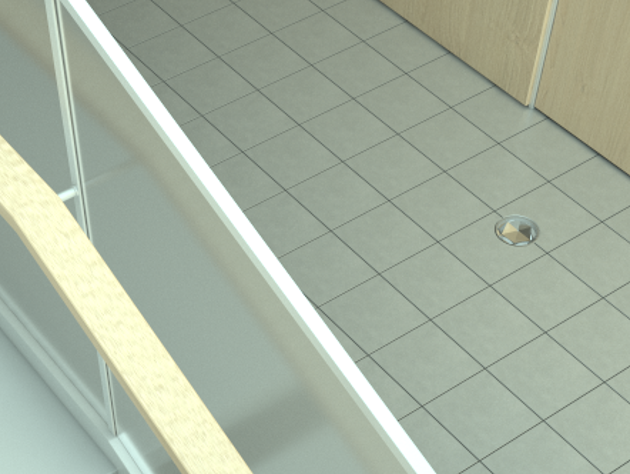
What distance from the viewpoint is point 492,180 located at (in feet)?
18.4

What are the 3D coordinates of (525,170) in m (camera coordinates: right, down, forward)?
(0.93, -0.27, 5.67)

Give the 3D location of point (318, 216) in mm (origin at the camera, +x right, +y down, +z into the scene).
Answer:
(12, -77, 5401)

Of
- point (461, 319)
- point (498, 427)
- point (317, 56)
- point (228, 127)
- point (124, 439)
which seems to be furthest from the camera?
point (317, 56)

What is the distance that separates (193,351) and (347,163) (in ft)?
12.6

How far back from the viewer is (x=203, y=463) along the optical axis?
1665 mm

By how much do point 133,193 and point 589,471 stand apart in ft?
10.0

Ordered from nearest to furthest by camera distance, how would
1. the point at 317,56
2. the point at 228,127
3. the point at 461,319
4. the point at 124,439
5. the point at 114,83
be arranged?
the point at 114,83, the point at 124,439, the point at 461,319, the point at 228,127, the point at 317,56

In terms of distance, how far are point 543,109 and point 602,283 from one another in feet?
3.60

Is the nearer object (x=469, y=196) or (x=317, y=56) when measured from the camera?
(x=469, y=196)

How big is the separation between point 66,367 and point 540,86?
3.84 m

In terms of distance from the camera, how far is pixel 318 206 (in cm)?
545

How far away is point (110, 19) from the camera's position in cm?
643

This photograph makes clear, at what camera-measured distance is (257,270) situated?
5.22 feet

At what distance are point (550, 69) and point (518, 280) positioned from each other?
1.13 metres

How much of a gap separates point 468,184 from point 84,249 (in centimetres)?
392

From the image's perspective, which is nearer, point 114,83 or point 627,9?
point 114,83

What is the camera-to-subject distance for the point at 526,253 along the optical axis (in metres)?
5.28

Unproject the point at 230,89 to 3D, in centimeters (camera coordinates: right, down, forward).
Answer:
(-41, -68, 603)

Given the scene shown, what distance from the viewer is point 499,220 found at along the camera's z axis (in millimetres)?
5423

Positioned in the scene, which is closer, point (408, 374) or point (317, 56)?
point (408, 374)

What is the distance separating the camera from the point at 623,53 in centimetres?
543

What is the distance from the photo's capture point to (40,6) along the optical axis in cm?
181
